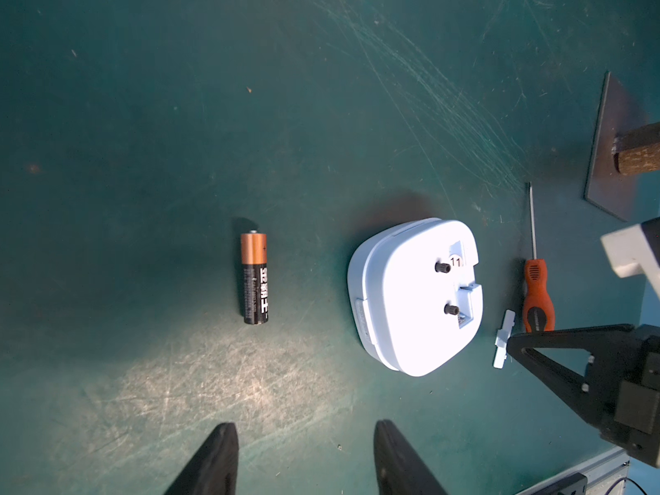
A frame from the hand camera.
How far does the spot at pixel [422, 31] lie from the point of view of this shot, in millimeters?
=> 219 millimeters from the camera.
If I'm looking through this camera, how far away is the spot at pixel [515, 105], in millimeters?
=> The spot at pixel [515, 105] sits about 282 millimeters away.
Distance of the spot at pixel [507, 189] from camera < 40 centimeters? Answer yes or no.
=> yes
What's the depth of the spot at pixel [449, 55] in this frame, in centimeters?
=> 23.4 centimeters.
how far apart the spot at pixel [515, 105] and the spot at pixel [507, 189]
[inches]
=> That's roughly 2.9 inches.
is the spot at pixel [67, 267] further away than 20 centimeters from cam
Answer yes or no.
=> no
